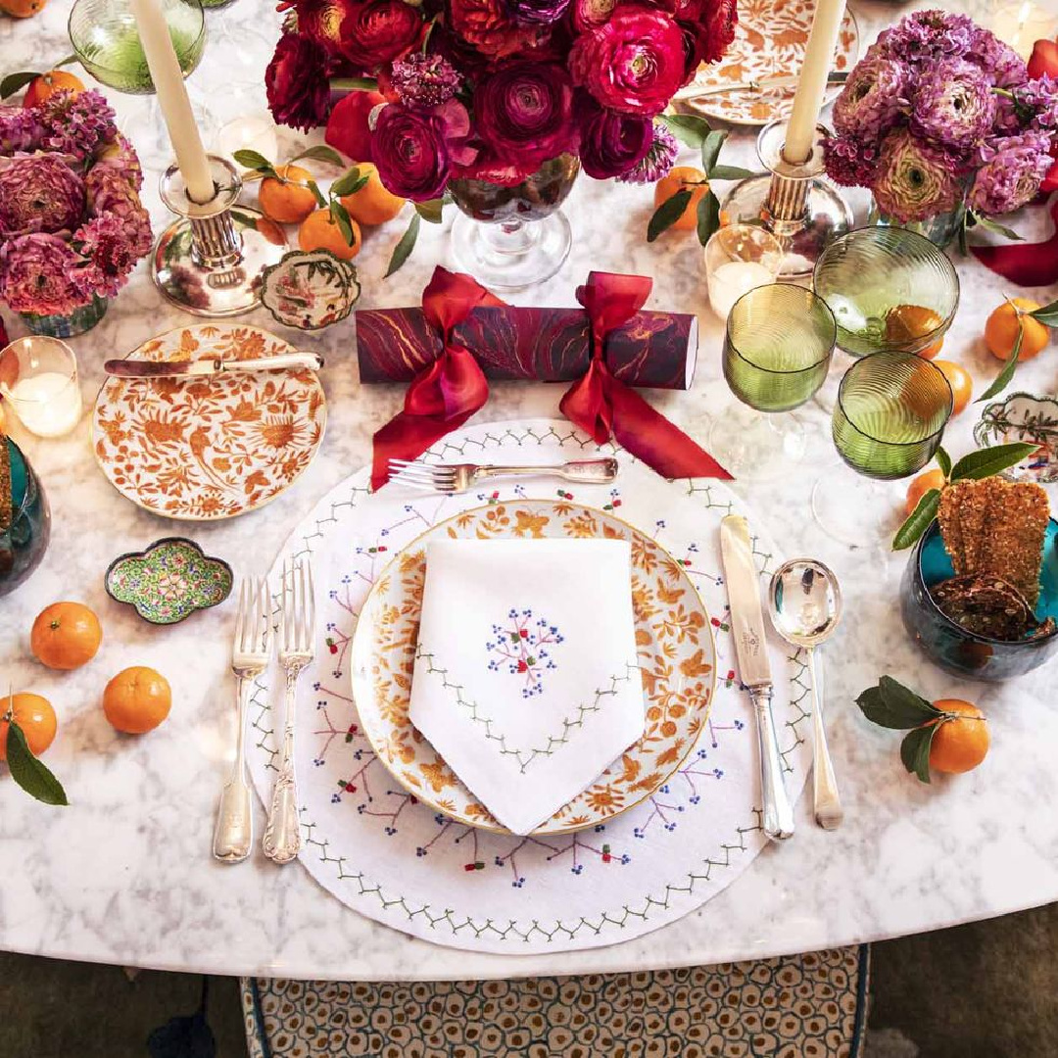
What's the spatial distance between the silver knife located at column 755, row 666 and the embroidered white placemat located at column 512, row 869?
Answer:
22 centimeters.
The point at column 984, row 690 is how far from the camera?
Answer:
130 centimeters.
Give me the range from the camera to the silver dinner fork located at column 292, row 663.
Answer:
129 centimeters.
how far is the marbled purple cracker wrapper located at column 532, row 344 from the gold rimmed plate located at column 656, row 646 in real life
Answer:
26 centimeters.
Report the depth value at the white folded napkin.
Answer:
127 centimeters.
How far off is the point at column 808, row 432 from whoever took this picture?
Answer:
141 centimeters.
